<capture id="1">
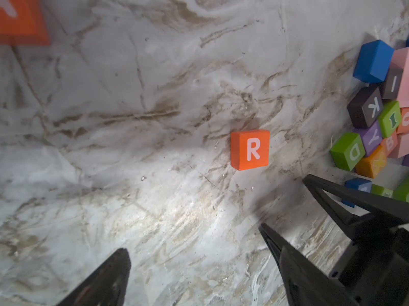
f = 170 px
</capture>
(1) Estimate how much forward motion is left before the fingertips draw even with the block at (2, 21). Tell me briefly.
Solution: 0.036 metres ahead.
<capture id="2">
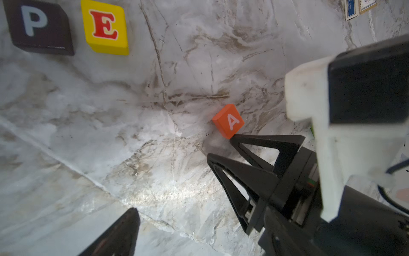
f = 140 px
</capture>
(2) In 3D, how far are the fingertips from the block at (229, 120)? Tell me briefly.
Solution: Around 0.105 metres to the block at (229, 120).
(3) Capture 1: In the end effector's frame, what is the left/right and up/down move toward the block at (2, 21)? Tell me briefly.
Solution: Approximately 0.093 metres left and 0.105 metres up.
